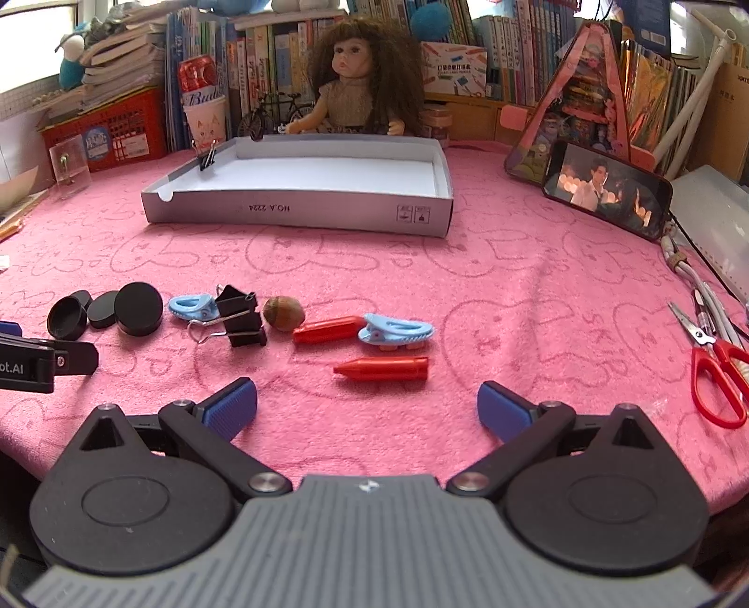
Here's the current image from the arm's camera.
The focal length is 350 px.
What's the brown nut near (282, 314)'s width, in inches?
~0.9 inches
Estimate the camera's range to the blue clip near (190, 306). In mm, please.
~197 millimeters
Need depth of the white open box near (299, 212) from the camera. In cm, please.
~28.4 centimeters
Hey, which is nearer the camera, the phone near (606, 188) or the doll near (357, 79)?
The phone
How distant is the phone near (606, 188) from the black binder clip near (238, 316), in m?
~0.414 meters
